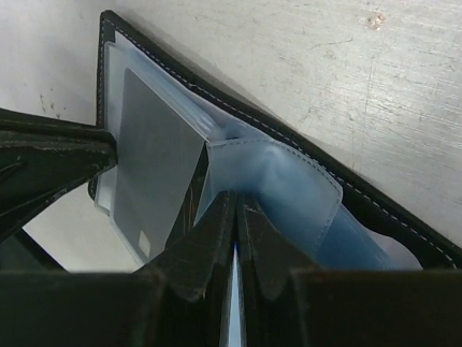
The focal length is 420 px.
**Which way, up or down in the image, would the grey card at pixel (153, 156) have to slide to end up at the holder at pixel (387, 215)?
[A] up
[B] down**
B

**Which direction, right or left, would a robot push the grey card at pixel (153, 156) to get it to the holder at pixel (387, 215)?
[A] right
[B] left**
A

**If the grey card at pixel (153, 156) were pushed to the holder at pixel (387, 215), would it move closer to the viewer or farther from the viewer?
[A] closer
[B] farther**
A

